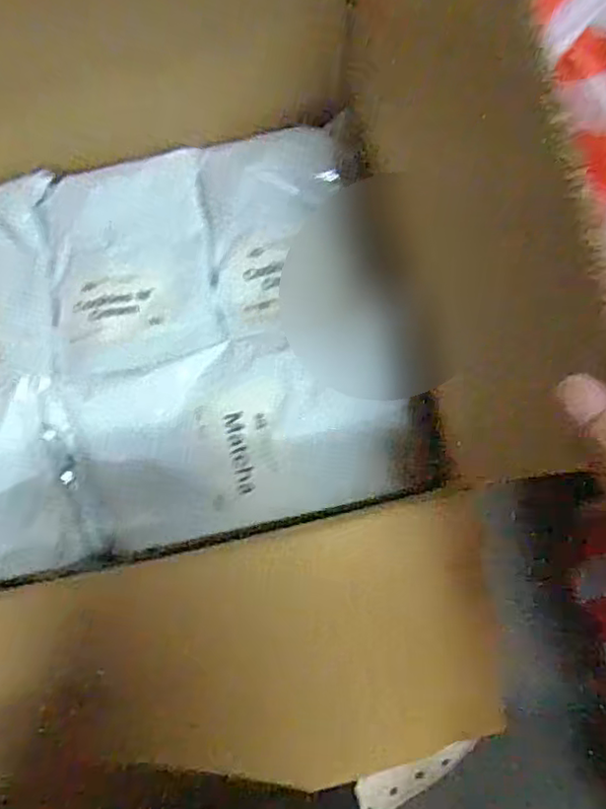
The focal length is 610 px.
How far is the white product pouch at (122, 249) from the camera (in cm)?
50.6
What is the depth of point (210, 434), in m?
0.43
